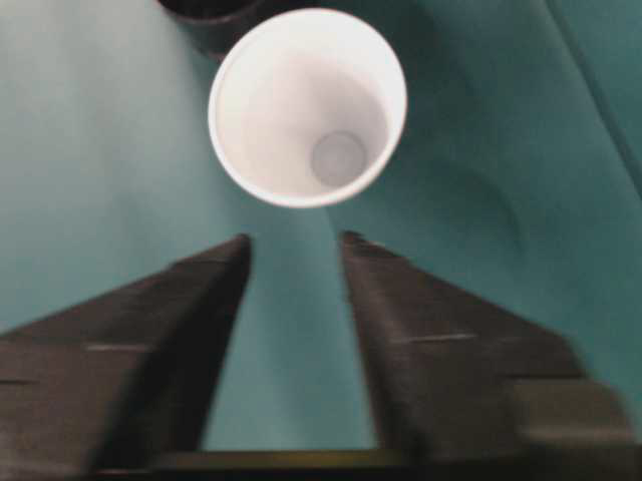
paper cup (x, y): (306, 106)
